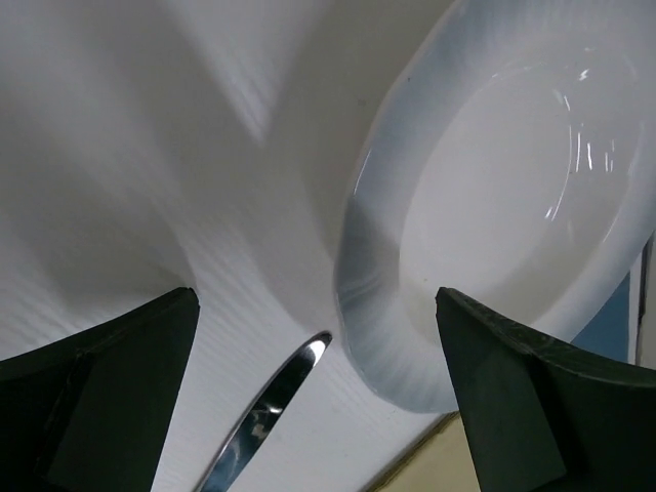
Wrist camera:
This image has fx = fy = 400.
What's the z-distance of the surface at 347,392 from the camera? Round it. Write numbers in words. Nine inches
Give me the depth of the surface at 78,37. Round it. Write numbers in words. Four inches
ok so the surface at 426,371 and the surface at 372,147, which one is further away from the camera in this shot The surface at 426,371
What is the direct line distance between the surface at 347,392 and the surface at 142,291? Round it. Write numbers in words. Five inches
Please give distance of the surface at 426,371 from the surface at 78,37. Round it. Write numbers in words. Seven inches
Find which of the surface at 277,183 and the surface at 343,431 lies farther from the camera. The surface at 343,431
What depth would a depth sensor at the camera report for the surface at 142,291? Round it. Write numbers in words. Six inches
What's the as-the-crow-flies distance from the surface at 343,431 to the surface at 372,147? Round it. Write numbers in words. Seven inches
